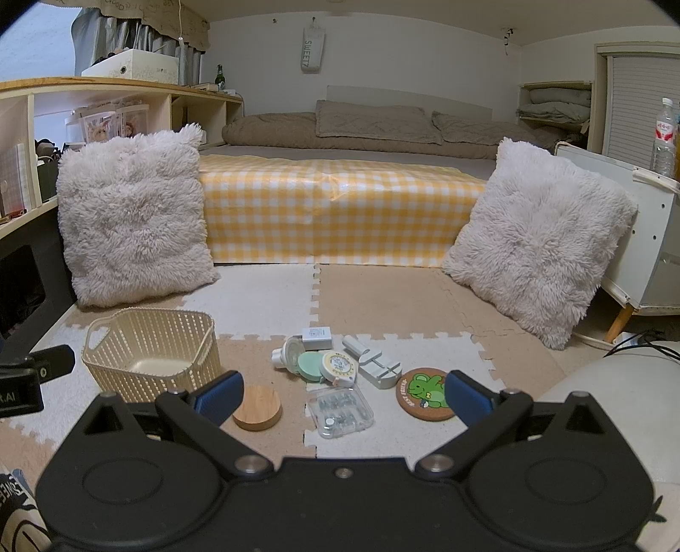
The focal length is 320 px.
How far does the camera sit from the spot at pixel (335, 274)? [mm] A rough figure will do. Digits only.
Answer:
732
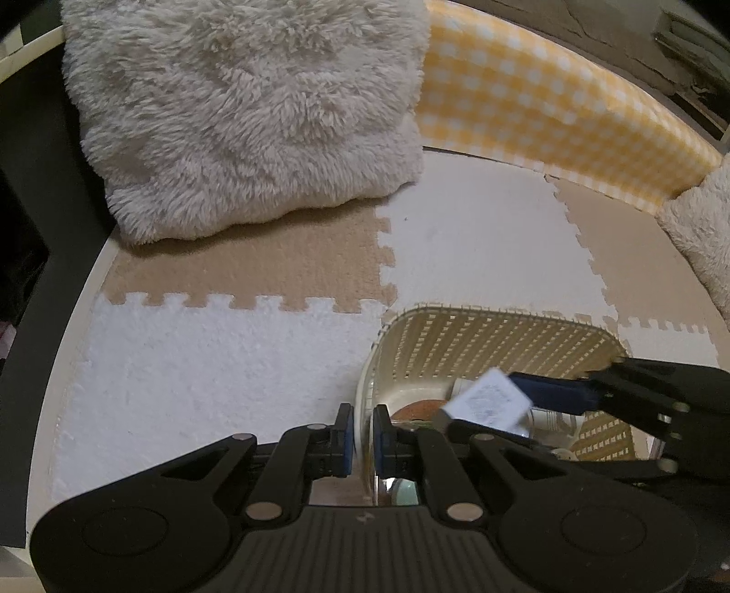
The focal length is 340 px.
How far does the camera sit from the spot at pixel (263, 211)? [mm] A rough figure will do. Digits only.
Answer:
297
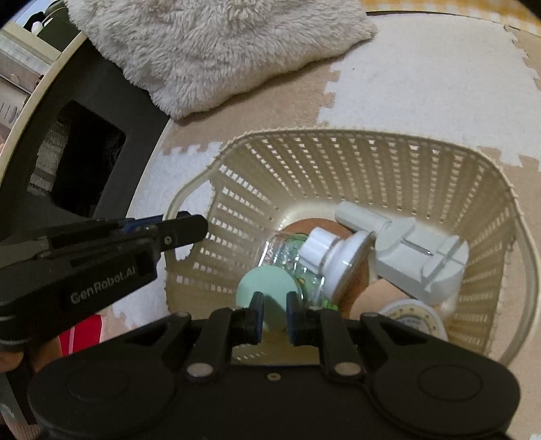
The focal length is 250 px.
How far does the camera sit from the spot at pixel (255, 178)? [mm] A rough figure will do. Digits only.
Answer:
196
